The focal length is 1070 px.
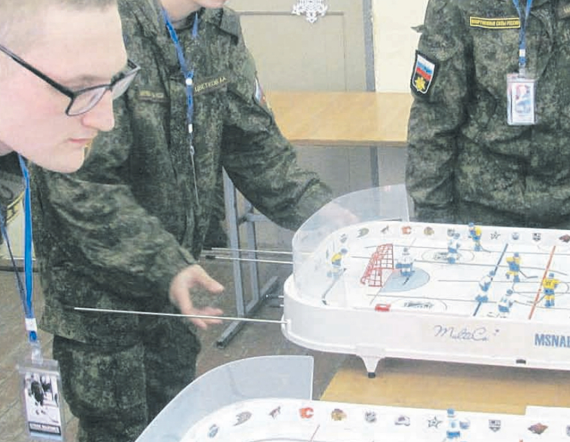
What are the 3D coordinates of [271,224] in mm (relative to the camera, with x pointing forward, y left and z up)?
(5381, 66, -15)

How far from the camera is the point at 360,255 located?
2524mm

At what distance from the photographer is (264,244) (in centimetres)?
539

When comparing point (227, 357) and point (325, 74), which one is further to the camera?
point (325, 74)

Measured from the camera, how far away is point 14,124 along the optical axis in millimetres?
1676

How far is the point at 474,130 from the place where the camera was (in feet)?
9.91

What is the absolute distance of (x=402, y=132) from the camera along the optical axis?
4.19 metres

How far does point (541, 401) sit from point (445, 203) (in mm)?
1104

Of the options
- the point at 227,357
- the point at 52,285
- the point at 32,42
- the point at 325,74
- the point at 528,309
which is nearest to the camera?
the point at 32,42

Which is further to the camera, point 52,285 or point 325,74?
point 325,74

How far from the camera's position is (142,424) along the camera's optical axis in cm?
270

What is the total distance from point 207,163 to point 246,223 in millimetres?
2212

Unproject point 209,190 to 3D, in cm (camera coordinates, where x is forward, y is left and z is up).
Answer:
(276, 19, 8)

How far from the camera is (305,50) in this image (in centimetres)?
508

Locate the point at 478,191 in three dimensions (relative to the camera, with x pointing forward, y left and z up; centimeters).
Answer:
(303, -55, 8)

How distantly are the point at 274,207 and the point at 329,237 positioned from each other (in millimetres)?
373

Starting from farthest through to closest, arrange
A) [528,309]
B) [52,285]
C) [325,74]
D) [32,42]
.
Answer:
[325,74], [52,285], [528,309], [32,42]

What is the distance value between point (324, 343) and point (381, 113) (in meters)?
2.42

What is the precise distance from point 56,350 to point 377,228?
2.78 ft

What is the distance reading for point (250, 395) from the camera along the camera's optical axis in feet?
6.57

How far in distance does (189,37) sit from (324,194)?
560 millimetres

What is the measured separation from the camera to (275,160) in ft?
9.40

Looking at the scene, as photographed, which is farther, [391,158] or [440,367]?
[391,158]
